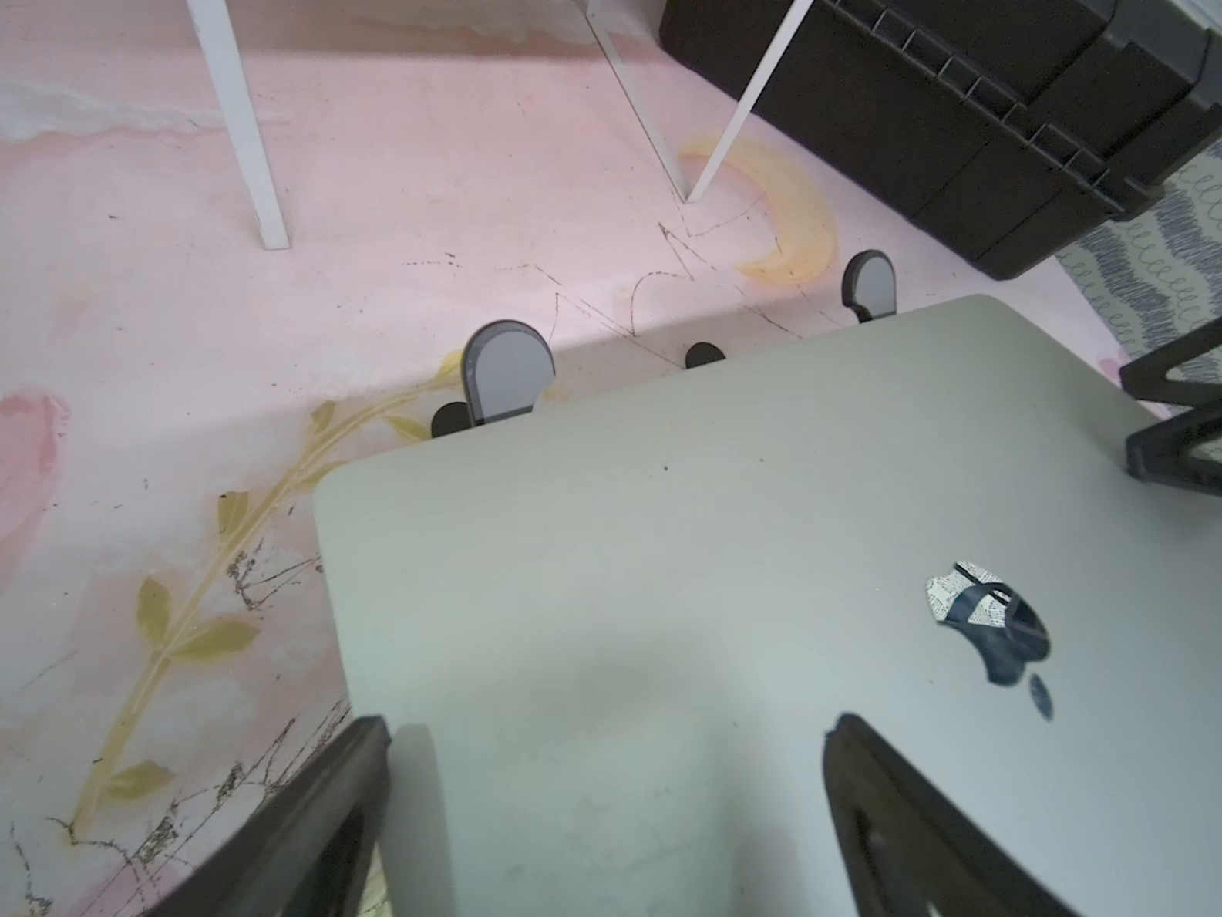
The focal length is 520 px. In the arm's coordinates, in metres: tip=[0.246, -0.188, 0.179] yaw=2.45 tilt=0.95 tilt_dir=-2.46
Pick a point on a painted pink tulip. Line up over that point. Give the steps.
Painted pink tulip: pixel (2, 460)
Going straight down, the gripper lands at: (585, 741)
Offset right in the image ≈ -0.223 m
Offset up in the image ≈ 0.098 m
Image right, in the arm's axes = (cos(yaw), sin(yaw)) = (cos(2.45), sin(2.45)) = (-0.770, 0.638)
Image up, in the arm's axes = (-sin(yaw), cos(yaw)) = (-0.638, -0.770)
Move = offset right × image right + offset up × image up = -0.223 × (-0.770, 0.638) + 0.098 × (-0.638, -0.770) = (0.109, -0.218) m
Goal = tip + move = (0.246, -0.188) + (0.109, -0.218) = (0.355, -0.406) m
Distance to move = √(0.109² + (-0.218)²) = 0.244 m
Lined up before moving (within 0.02 m)? 0.244 ≥ 0.02, so no
